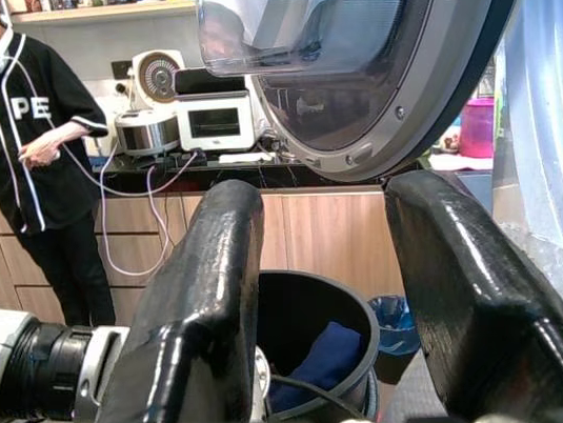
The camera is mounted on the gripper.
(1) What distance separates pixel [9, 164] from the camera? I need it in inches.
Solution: 46.8 inches or so.
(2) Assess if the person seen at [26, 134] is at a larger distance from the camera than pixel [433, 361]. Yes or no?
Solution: Yes.
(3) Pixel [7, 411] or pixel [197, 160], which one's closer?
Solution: Looks like pixel [7, 411].
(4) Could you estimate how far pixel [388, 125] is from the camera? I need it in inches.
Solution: Roughly 12.9 inches.
